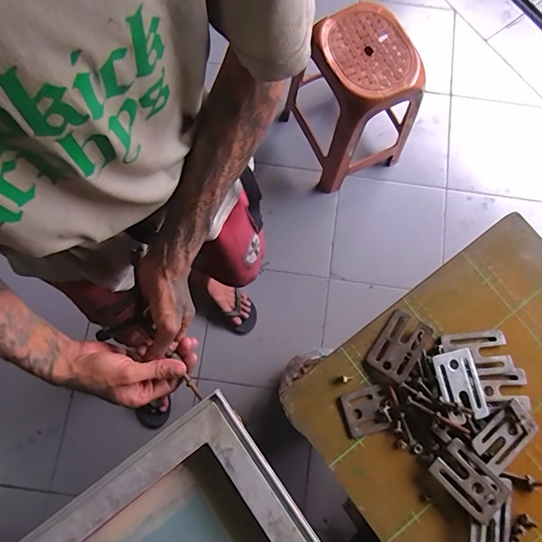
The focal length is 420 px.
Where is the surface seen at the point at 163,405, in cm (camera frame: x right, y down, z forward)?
(-33.3, 41.8, 131.1)

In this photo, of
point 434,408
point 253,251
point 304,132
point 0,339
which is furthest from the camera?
point 304,132

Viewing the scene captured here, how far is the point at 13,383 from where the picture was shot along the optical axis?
1.350 metres

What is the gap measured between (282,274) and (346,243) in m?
0.251

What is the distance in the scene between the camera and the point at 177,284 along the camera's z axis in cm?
46.8

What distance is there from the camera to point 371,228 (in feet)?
4.857

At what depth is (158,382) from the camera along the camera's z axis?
505mm

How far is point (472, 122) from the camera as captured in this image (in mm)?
1534

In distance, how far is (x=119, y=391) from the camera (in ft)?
1.539

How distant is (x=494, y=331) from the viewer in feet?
1.686

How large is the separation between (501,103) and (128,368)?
165.0 centimetres

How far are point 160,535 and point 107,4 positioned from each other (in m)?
0.508

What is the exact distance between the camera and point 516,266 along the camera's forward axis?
1.737 ft

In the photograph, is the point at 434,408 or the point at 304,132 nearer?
the point at 434,408

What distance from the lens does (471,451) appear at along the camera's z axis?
0.478 m

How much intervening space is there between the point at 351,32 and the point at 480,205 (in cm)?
76.6

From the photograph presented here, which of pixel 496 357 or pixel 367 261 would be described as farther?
pixel 367 261

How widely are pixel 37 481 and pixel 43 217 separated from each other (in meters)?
1.186

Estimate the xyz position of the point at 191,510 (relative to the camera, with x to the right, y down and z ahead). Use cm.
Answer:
(-9.0, 27.3, 48.3)

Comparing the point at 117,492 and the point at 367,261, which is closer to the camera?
the point at 117,492

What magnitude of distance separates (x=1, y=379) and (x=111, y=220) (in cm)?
122.7

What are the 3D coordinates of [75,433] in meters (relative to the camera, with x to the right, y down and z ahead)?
(-0.584, 0.483, 1.260)

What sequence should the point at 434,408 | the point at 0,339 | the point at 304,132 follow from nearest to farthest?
the point at 0,339
the point at 434,408
the point at 304,132
